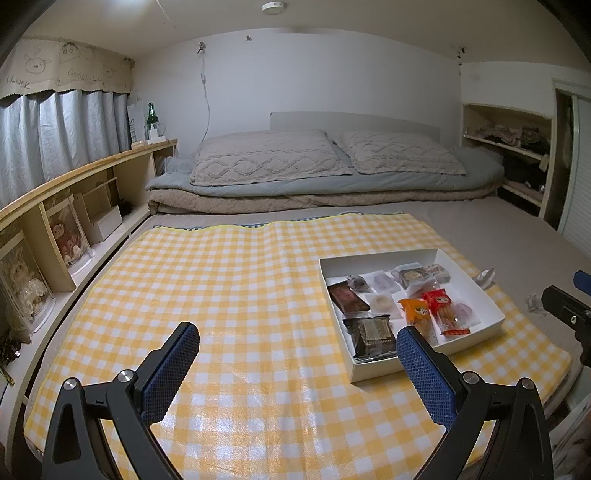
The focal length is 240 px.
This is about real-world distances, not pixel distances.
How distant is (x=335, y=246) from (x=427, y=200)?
2.366ft

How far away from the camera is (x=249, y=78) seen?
1095mm

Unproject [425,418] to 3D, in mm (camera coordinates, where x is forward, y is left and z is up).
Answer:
(234, -187, -248)

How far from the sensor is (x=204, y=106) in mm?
1119

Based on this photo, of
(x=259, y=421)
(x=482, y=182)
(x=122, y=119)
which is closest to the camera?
(x=259, y=421)

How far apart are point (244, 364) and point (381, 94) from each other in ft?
5.11

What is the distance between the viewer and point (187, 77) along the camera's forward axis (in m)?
1.01

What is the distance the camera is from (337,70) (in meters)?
1.14

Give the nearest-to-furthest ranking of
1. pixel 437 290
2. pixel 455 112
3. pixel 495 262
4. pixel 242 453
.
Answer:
pixel 242 453 → pixel 437 290 → pixel 495 262 → pixel 455 112

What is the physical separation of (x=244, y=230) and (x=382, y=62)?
1.35m

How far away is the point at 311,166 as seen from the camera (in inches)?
41.05

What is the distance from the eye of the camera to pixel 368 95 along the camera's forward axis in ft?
4.05

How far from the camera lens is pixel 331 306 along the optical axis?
1.421ft

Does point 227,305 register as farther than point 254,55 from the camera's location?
No

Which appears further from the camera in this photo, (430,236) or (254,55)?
(254,55)

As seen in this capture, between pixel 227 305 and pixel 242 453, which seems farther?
pixel 227 305

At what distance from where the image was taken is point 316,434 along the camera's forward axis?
238 mm

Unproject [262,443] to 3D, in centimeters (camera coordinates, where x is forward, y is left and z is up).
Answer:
(22.7, 4.3, -25.9)

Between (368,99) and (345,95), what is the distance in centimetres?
15.4

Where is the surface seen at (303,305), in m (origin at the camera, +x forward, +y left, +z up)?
(0.469, -0.017, -0.129)

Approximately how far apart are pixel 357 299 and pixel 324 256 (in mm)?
188

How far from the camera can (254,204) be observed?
3.134 feet

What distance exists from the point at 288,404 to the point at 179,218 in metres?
0.82
